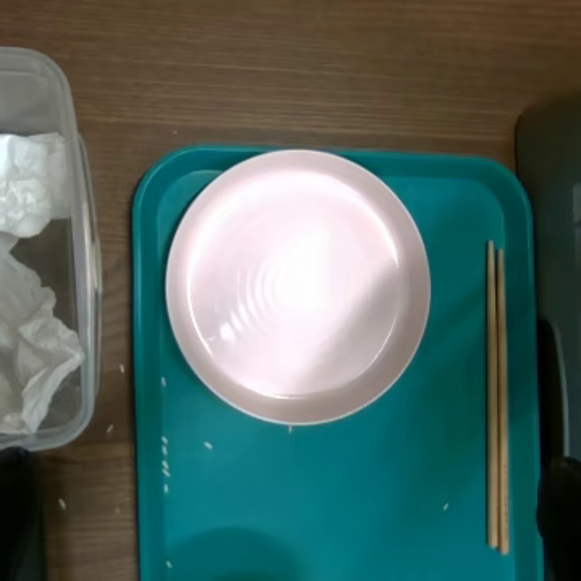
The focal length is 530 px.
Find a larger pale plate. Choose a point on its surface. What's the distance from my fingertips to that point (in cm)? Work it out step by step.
Where the fingertips would meet: pixel (285, 477), depth ≈ 9.5 cm
Larger pale plate: pixel (297, 263), depth ≈ 37.6 cm
Ahead = object depth - fingertip depth = 37.6 - 9.5 = 28.1 cm
Right of the fingertips ≈ 0.6 cm
Down from the fingertips ≈ -5.4 cm
Straight-line distance = √(ahead² + right² + down²) = √(28.1² + 0.6² + (-5.4)²) = 28.6 cm
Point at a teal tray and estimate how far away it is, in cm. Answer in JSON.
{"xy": [341, 501], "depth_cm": 38.3}
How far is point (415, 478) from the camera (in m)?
0.40
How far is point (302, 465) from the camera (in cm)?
37.6
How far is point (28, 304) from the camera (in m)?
0.28
